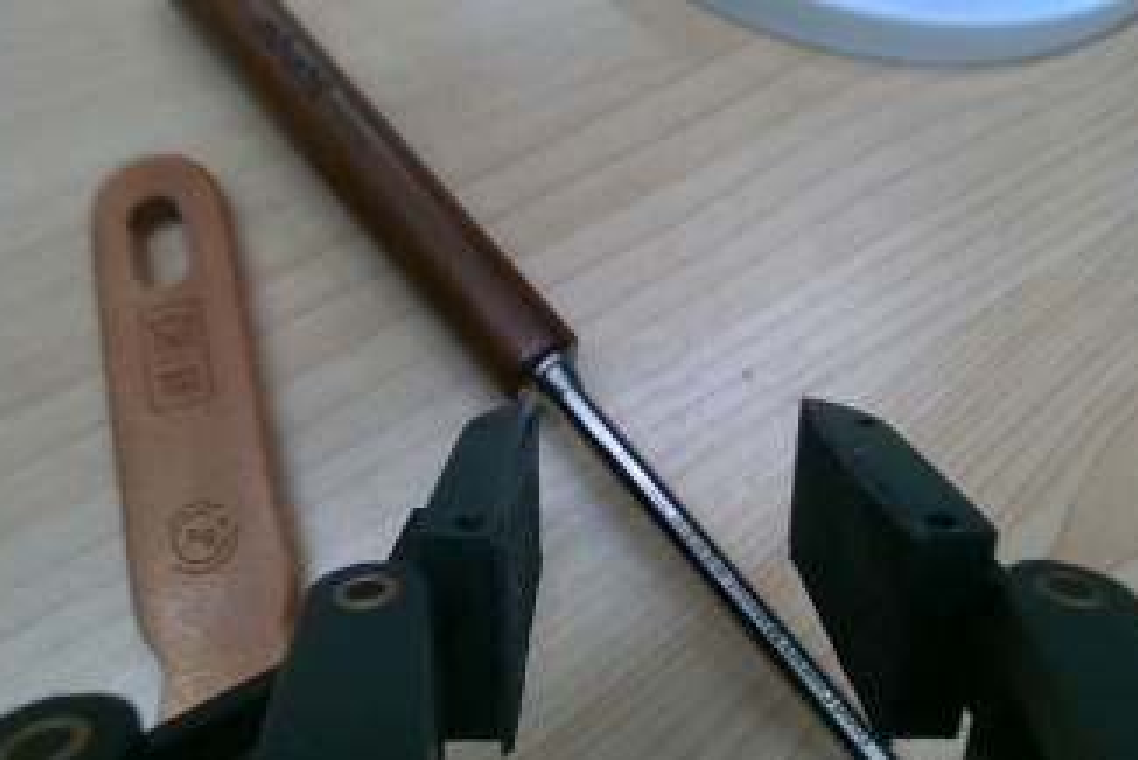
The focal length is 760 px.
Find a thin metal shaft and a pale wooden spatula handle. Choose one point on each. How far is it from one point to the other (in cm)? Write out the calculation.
Thin metal shaft: at (695, 551), depth ≈ 12.9 cm
Pale wooden spatula handle: at (187, 404), depth ≈ 13.2 cm
Gap across the image ≈ 9.2 cm
Depth gap = 13.2 − 12.9 = 0.3 cm
Straight-line distance = √(gap across the image² + depth gap²) = √(9.2² + 0.3²) = 9.2 cm
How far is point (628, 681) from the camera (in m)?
0.132
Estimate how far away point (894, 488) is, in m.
0.079
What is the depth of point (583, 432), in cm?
13.4
